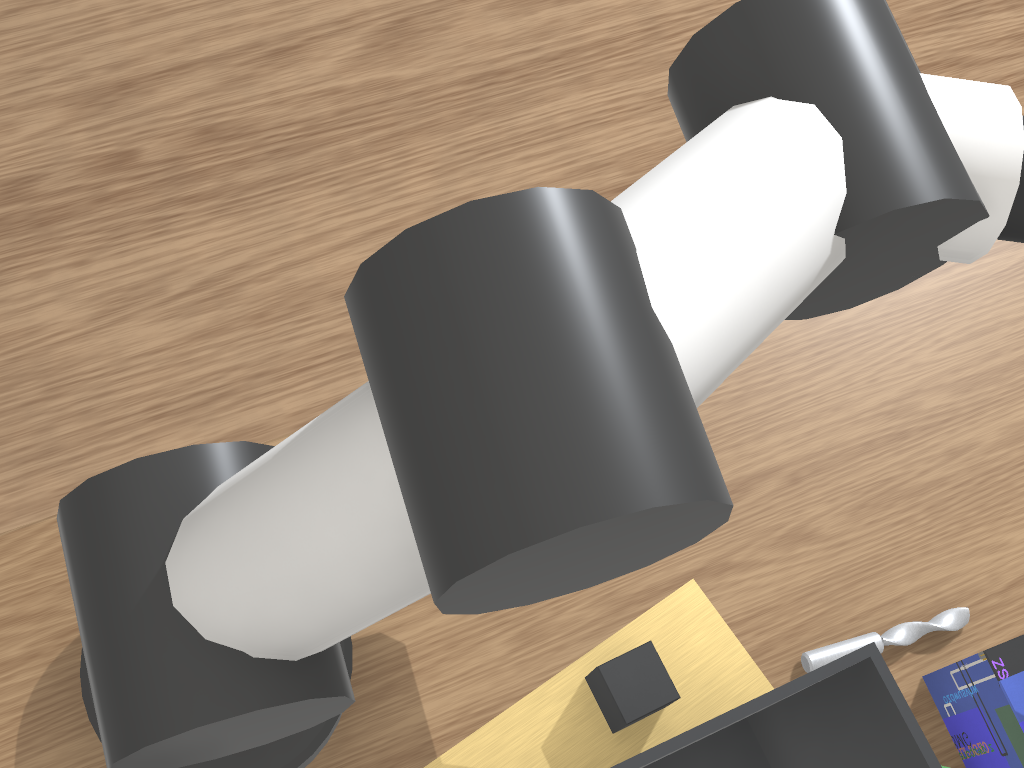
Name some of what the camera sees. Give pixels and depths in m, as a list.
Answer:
- block (632, 686): 0.674 m

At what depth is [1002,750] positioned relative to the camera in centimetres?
67.8

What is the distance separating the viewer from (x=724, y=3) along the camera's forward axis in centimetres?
194.2

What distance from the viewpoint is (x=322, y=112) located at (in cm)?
177.2

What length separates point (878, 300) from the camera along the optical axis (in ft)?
2.693

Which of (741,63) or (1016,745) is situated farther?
(1016,745)

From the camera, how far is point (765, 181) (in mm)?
481

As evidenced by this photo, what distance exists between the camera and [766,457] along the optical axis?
0.770m

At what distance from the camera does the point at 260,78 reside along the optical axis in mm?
1778

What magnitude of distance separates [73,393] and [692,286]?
1.273 meters

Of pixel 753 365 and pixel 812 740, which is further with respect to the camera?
pixel 753 365

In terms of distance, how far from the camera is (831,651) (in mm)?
719

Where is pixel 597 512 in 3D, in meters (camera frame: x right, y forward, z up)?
(0.024, 0.377, -0.036)

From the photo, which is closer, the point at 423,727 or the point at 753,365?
the point at 423,727

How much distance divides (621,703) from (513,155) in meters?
1.215

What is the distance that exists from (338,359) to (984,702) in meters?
1.080

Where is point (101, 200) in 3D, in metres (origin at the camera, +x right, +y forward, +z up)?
(-0.513, 1.677, 0.230)

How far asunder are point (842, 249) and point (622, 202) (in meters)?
0.098
